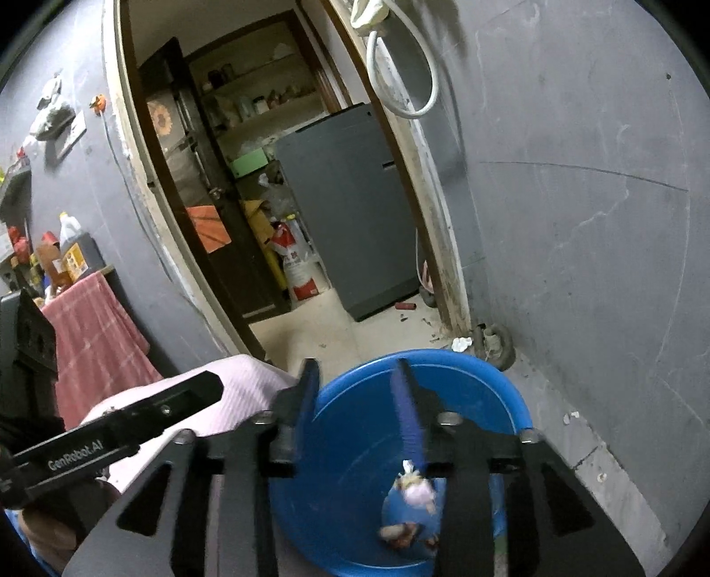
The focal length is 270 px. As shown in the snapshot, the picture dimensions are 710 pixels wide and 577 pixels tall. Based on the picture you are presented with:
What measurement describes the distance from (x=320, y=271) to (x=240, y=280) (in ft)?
1.61

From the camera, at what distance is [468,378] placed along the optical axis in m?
0.28

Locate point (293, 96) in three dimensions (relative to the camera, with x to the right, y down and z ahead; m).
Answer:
(-0.410, -1.389, 1.503)

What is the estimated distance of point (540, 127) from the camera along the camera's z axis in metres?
0.32

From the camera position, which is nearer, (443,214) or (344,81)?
(443,214)

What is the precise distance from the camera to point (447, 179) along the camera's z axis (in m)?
0.66

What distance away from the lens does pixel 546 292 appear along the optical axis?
51.8 centimetres

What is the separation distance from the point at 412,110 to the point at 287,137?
0.50 metres

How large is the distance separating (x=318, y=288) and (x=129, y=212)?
3.995ft

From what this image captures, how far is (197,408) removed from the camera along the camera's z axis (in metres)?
0.12

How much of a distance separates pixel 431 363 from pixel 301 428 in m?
0.26

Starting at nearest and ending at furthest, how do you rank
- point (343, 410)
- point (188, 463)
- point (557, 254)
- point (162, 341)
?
point (188, 463) < point (343, 410) < point (557, 254) < point (162, 341)

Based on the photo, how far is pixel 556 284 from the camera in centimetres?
47.2

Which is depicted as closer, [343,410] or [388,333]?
[343,410]

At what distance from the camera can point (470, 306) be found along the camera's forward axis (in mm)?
846

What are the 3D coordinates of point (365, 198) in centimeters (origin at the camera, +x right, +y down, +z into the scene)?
(5.1, -38.0, 102.0)

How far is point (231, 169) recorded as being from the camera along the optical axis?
59.10 inches

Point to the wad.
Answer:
[417,488]

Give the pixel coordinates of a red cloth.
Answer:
[98,337]

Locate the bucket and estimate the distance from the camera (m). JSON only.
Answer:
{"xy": [510, 391], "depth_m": 0.218}
